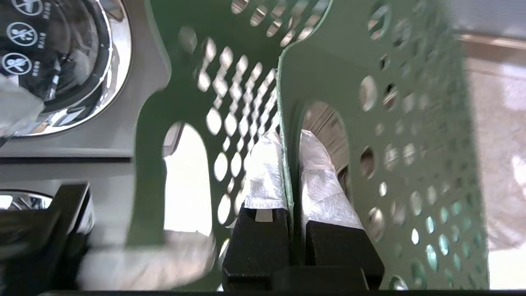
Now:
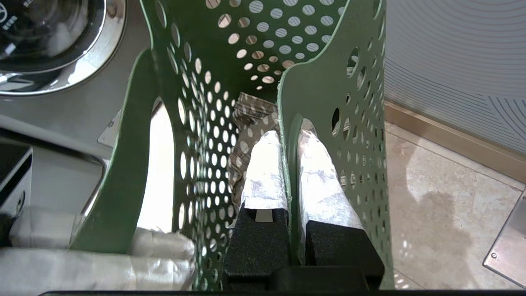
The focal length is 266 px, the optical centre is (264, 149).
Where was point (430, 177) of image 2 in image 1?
[511, 113]
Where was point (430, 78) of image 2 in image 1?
out of view
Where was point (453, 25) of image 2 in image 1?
out of view
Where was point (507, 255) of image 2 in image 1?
out of view
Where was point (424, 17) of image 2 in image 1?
out of view
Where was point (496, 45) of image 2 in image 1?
out of view
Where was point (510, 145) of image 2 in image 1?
out of view
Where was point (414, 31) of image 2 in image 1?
out of view
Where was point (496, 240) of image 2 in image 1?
out of view
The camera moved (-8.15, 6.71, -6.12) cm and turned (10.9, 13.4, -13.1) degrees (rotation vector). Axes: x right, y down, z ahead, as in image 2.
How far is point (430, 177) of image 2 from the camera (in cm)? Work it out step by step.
Match in image 1: (511, 113)
Lens distortion: small
Without the rotation = (511, 113) rotated by (-10.9, -13.4, 13.1) degrees = (413, 207)
Shift in y = 207 − 177 = 30 px
Pixels from centre = 207 − 149 = 58 px
Depth = (focal length × move down − pixels from centre × move ahead) ÷ shift = (266 × 6.71 − 58 × (-6.12)) ÷ 30 = (1784.86 − (-354.96)) ÷ 30 = 2139.82 ÷ 30 = 71.3 cm
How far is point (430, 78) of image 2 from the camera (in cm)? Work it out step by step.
Match in image 1: out of view, so can't triangulate
Depth by eye ≈ 55.9 cm
